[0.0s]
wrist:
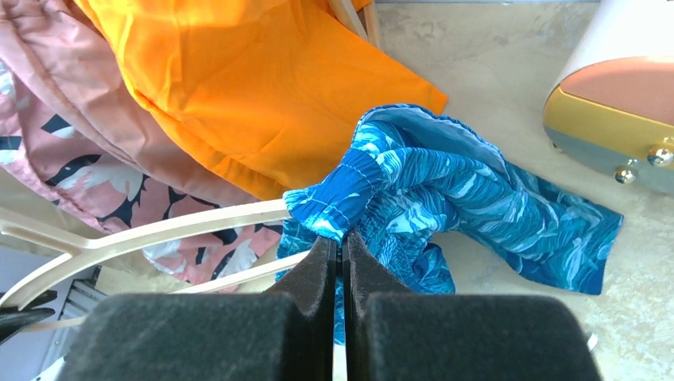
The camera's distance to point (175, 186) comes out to 13.8 inches.
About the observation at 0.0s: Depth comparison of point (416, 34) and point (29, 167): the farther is point (416, 34).
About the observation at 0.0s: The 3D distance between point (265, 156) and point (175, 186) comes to 4.2 inches.
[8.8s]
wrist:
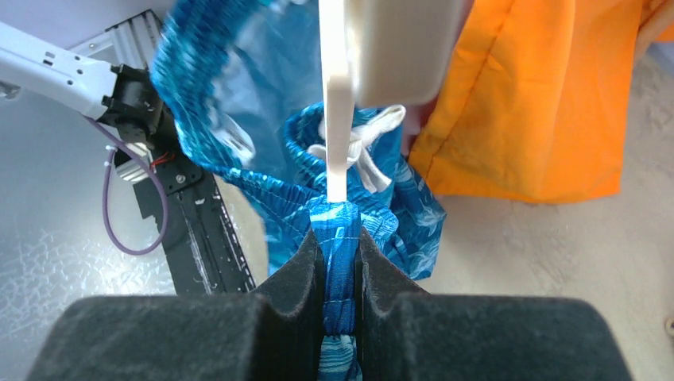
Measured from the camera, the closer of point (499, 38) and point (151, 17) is point (499, 38).
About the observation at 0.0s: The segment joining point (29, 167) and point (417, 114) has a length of 13.7 inches.
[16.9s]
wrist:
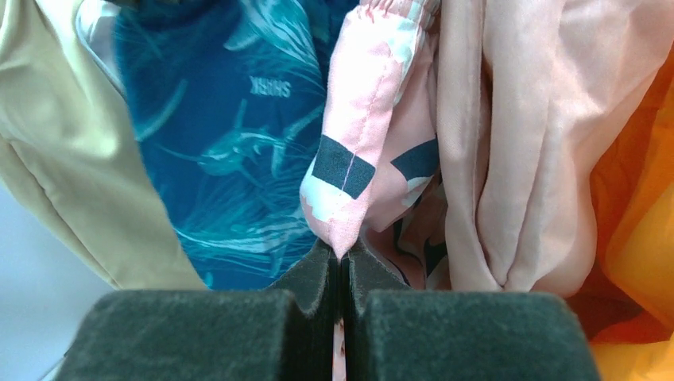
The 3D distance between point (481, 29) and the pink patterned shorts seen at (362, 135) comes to 1.9 inches.
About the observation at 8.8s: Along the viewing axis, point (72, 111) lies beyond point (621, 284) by 7.0 inches.
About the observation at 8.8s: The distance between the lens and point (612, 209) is 18.7 inches.
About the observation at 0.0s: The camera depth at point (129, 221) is 16.3 inches.
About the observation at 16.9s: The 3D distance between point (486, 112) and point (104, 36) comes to 9.6 inches.
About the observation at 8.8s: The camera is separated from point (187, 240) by 20.8 inches.
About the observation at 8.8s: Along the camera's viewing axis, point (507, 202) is 19.4 inches out.
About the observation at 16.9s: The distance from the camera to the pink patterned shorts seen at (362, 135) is 4.6 inches.
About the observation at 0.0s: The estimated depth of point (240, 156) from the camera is 12.2 inches.
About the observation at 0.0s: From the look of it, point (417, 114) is 8.2 inches from the camera.
